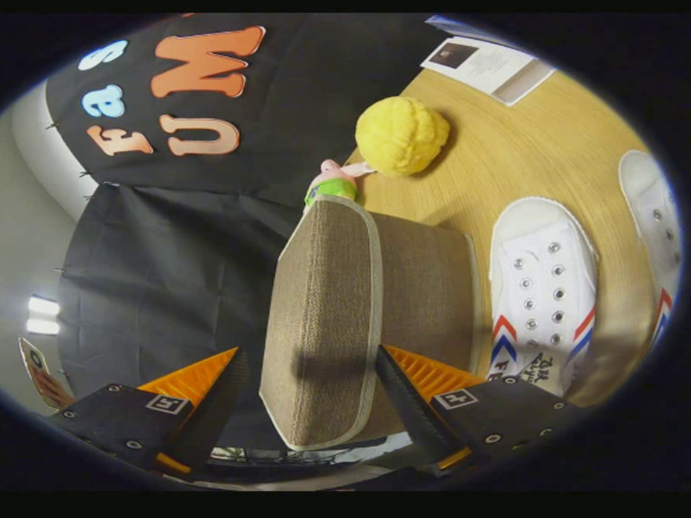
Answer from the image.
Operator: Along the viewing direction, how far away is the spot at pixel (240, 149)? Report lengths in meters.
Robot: The camera is 0.801 meters from the spot at pixel (240, 149).
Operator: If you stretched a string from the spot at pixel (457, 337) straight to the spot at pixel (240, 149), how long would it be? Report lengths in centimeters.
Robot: They're about 93.6 centimeters apart.
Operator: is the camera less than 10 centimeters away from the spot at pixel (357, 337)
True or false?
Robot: false
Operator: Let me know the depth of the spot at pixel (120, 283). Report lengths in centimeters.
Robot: It's roughly 76.8 centimeters from the lens.
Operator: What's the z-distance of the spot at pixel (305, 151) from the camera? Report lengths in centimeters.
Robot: I'd estimate 83.4 centimeters.
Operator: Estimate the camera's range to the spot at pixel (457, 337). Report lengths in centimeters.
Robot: Maybe 20.2 centimeters.
